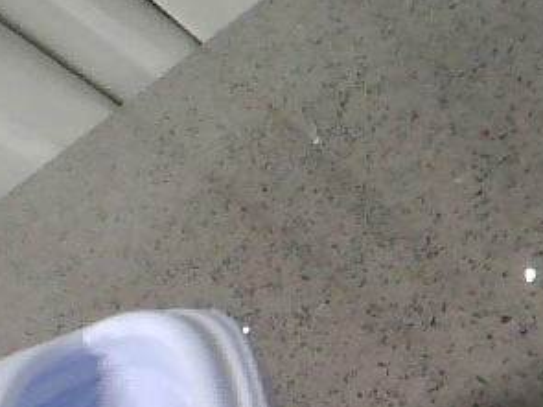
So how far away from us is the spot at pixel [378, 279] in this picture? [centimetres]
35.0 cm
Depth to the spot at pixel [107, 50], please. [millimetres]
576 mm
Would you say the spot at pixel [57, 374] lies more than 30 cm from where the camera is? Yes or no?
no
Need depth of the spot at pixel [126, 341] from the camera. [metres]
0.140 m
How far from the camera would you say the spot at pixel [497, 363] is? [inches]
11.5 in
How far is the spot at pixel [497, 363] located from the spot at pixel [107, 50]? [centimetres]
36.7 cm
